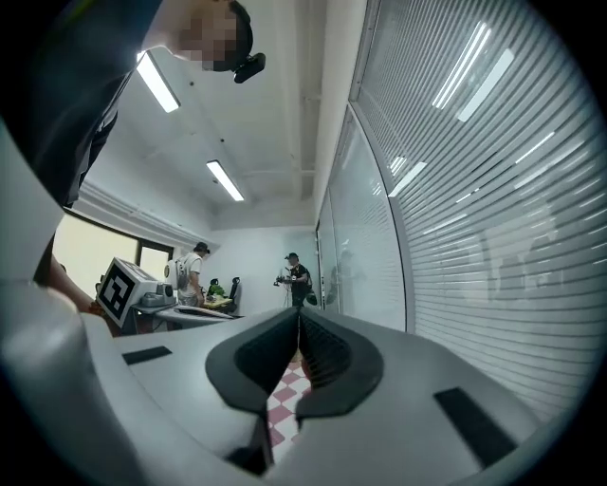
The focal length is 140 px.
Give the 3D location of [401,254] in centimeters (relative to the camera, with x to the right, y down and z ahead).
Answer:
(40.6, 6.1, 51.8)

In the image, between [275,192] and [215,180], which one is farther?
[275,192]

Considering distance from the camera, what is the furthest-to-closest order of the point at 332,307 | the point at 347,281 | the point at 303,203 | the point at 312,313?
the point at 303,203
the point at 332,307
the point at 347,281
the point at 312,313

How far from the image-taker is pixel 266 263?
374.8cm

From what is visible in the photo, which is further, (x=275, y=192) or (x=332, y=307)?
(x=275, y=192)

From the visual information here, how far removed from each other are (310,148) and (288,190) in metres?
1.383

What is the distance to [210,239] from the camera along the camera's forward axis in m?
3.682

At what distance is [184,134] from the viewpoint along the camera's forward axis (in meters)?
1.715

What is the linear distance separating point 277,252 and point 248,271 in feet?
3.097

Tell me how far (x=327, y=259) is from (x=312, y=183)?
2.076 m

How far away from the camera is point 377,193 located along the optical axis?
2.291 ft

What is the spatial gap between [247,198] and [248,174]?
876 millimetres

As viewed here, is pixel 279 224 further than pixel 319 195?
Yes

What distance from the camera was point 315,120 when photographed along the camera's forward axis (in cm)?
191.4

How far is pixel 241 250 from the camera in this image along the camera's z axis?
3.854 m

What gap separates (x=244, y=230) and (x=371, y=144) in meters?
3.901

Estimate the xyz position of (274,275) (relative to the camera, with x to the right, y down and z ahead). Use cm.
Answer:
(-73.3, 93.9, 367.1)

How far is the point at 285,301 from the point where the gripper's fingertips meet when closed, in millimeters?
3770

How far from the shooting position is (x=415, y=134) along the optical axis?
0.365m

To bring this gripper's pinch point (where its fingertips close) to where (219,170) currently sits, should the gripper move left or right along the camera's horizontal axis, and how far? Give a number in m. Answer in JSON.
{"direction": "left", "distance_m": 1.435}

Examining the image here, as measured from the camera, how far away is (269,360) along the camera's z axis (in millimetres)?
70

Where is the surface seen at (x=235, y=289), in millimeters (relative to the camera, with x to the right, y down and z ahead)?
(-1775, 1330, 3508)

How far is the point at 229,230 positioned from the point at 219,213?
2.341ft

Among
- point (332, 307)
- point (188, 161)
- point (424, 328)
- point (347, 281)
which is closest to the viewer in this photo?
point (424, 328)

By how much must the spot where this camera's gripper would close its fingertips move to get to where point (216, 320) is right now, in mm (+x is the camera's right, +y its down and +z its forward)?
(-103, 51, 48)

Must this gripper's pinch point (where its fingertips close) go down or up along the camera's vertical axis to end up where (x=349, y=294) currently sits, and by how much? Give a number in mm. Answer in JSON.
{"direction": "down", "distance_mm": 445}

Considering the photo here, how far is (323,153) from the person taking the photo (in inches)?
74.18
